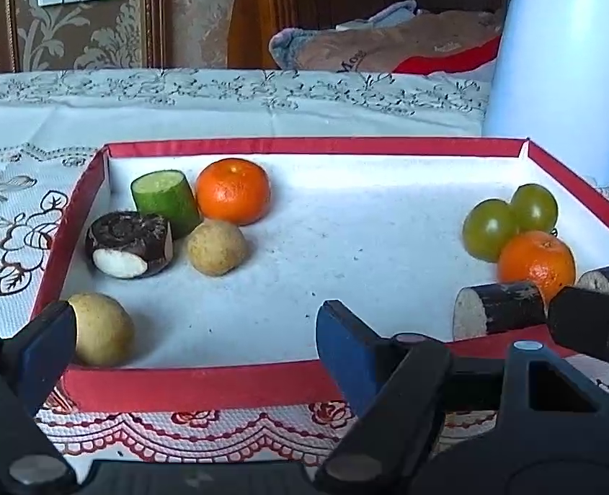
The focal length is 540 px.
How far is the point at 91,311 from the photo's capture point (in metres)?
0.20

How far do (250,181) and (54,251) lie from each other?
12.2 centimetres

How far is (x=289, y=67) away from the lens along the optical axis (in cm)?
116.9

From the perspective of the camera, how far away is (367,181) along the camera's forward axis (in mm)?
371

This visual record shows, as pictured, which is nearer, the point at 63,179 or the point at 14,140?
the point at 63,179

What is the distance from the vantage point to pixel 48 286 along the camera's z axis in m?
0.20

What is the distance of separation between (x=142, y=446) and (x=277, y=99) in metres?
0.42

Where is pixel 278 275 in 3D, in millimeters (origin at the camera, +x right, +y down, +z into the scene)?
(-13, 15, 281)

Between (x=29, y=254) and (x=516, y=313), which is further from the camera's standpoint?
(x=29, y=254)

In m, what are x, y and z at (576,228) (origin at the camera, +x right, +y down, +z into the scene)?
(0.191, -0.008, 0.343)

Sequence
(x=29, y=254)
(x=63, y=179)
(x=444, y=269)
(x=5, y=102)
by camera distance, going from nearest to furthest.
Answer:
1. (x=29, y=254)
2. (x=444, y=269)
3. (x=63, y=179)
4. (x=5, y=102)

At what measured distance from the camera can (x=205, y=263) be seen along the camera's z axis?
10.37 inches

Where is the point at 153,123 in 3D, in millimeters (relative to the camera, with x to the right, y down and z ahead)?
(-132, -109, 455)

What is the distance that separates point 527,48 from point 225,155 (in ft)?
0.91

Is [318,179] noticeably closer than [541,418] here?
No

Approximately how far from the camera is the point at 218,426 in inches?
7.75

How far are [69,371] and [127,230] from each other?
0.11m

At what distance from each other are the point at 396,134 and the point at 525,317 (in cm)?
28.6

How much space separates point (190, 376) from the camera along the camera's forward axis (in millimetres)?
178

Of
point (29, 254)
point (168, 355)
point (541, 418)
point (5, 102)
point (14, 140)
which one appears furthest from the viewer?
point (5, 102)

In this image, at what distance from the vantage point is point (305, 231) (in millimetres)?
318

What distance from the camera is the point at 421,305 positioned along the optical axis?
0.27 meters

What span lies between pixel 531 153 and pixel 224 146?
23.5 cm
